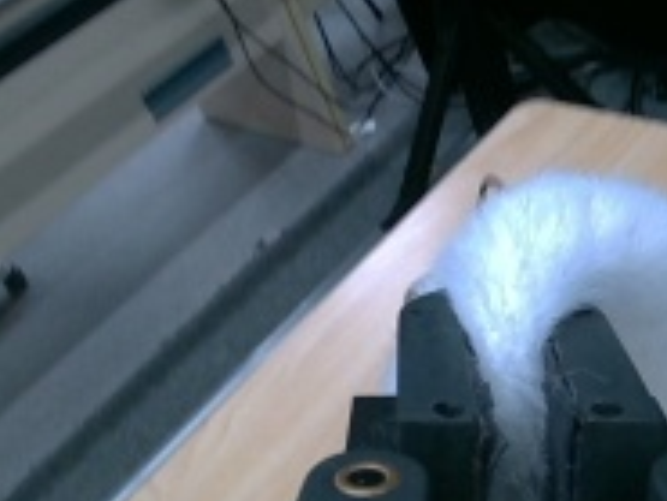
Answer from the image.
Please tell me the depth of the surface at x=196, y=268 as seen from the camera. Measure in m.
Answer: 1.78
which is nearer, the surface at x=286, y=401 or the surface at x=520, y=73
Answer: surface at x=286, y=401
Roughly how far is the surface at x=236, y=365 from the surface at x=564, y=290 in the actual scene? Measure in m.
Answer: 1.44
